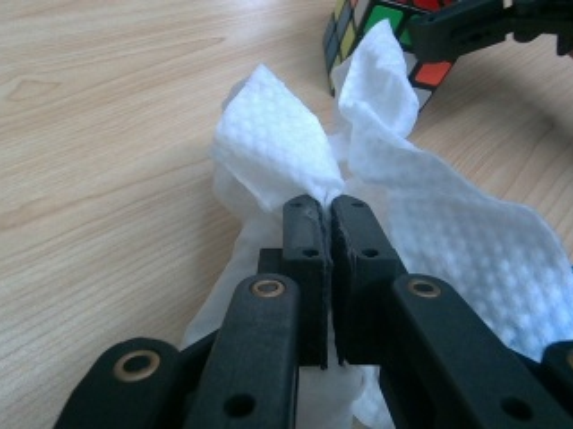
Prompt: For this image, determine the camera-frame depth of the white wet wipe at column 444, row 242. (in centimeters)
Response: Around 9.9 cm.

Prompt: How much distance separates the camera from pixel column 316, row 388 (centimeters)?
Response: Around 8.6 cm.

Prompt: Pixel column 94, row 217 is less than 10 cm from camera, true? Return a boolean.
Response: False

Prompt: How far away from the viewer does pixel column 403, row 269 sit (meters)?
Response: Around 0.078 m.

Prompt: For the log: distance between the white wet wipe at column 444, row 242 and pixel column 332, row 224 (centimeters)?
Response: Around 2.9 cm.

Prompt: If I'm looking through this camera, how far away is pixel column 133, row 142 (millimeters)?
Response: Around 161 mm.

